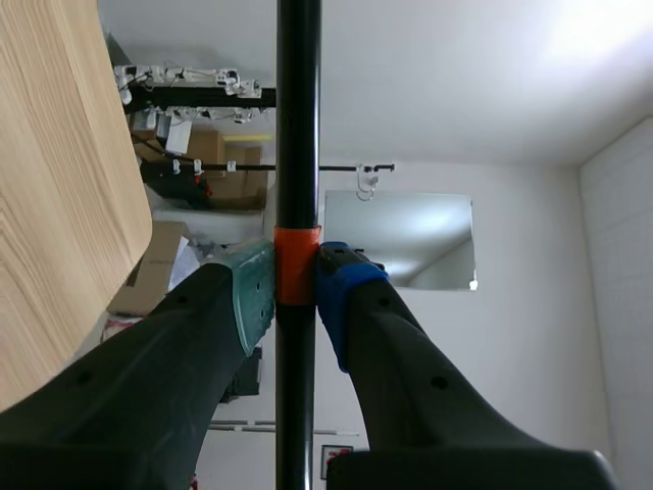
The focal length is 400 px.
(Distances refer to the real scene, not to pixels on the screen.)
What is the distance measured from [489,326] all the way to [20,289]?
245.1 cm

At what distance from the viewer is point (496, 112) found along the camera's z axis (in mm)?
2077

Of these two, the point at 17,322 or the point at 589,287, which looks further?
the point at 589,287

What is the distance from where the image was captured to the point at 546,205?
2.59 metres

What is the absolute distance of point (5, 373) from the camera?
31.1 cm

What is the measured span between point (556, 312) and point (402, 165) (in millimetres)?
1327

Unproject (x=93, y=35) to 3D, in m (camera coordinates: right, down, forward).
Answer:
(-0.253, -0.219, 0.416)

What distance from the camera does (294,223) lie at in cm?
11.5

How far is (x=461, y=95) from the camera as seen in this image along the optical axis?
1.94 meters

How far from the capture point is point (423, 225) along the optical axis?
8.575ft

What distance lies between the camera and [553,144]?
2.37 meters

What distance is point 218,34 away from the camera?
159.0 cm

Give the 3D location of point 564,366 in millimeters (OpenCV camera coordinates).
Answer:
(1379, 738, 2347)

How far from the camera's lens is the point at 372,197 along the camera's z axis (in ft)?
8.68

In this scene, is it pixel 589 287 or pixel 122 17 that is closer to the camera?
pixel 122 17

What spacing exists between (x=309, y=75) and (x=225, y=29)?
1711 mm

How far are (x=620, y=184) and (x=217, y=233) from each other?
229.1 centimetres

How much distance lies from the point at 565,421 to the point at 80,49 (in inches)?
108.87

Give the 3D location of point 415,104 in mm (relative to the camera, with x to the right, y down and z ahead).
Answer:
(421, -702, 2022)

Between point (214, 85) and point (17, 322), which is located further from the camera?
point (214, 85)

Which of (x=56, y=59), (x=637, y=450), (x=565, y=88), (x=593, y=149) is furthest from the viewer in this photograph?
(x=593, y=149)

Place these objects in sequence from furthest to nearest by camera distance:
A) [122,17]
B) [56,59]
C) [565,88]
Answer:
[565,88] > [122,17] > [56,59]

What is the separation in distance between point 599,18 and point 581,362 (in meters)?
1.85
